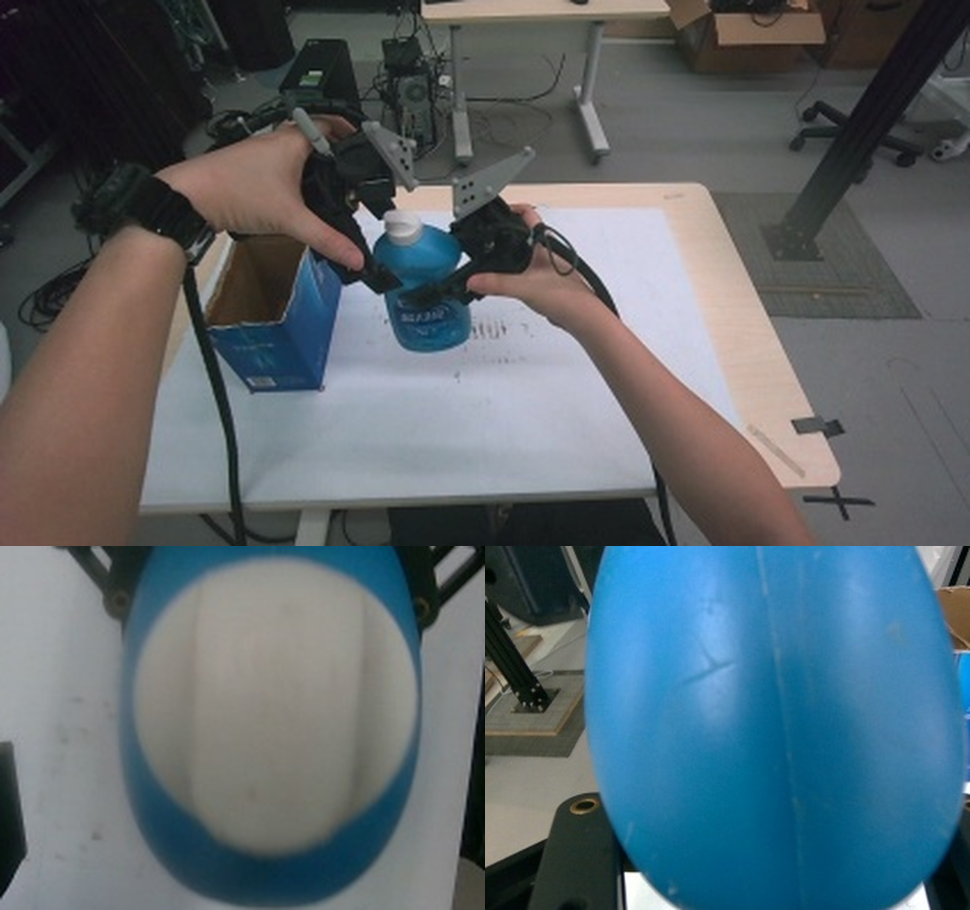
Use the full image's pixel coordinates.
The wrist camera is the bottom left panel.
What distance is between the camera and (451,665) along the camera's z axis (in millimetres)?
374

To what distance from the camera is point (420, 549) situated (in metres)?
0.115

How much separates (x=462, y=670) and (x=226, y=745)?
34.6cm

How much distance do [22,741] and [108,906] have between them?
0.141m

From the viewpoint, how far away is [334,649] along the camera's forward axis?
6.6 centimetres

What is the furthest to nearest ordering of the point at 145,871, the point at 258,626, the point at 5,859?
1. the point at 145,871
2. the point at 5,859
3. the point at 258,626

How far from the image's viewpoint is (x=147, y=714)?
6.8cm

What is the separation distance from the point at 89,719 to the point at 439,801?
26.0 cm

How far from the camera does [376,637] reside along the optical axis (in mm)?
70

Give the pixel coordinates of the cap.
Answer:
(274, 700)

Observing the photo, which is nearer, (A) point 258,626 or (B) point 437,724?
(A) point 258,626

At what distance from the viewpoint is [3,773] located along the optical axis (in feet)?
0.278

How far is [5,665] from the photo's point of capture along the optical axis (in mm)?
379

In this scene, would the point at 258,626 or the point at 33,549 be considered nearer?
the point at 258,626

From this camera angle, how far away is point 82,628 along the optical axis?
0.380m

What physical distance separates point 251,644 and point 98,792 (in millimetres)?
328

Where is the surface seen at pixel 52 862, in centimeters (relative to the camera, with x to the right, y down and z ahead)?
(-14.3, 10.1, 36.6)

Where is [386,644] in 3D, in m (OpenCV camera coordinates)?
(0.019, -0.011, 0.070)
